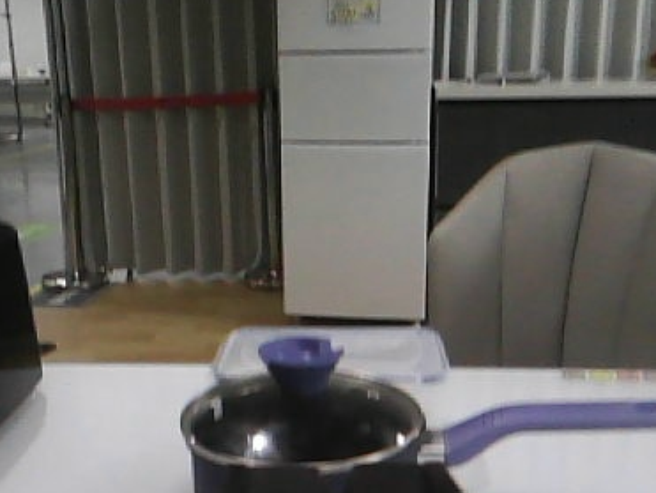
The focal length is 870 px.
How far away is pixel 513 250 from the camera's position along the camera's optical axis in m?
1.625

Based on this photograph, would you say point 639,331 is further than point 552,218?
No

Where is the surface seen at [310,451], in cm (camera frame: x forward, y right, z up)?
(57.0, -1.2, -13.6)

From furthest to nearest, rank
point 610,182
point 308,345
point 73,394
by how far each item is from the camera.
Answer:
1. point 610,182
2. point 73,394
3. point 308,345

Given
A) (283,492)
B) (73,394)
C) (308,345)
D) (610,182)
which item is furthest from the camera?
(610,182)

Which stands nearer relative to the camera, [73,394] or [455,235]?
[73,394]

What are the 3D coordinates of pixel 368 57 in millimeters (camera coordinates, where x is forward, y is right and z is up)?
(3239, 149, 691)

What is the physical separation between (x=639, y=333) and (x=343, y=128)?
1985 mm

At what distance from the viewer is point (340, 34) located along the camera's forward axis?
3.239 m

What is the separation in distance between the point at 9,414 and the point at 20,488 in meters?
0.126

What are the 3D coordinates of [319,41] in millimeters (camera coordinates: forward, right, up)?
(3258, -33, 753)

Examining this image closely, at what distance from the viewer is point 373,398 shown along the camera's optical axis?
623mm

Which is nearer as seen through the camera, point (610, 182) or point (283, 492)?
point (283, 492)

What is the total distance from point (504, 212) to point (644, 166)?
0.252 meters

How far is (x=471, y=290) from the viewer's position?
63.71 inches

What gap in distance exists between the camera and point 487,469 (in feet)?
2.348

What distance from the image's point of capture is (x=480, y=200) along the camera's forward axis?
1626mm

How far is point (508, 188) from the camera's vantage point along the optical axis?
1637mm

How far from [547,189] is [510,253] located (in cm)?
13.4

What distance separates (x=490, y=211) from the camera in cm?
162.7

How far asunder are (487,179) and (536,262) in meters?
0.182

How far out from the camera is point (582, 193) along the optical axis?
1.604 m

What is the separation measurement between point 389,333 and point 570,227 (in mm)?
883
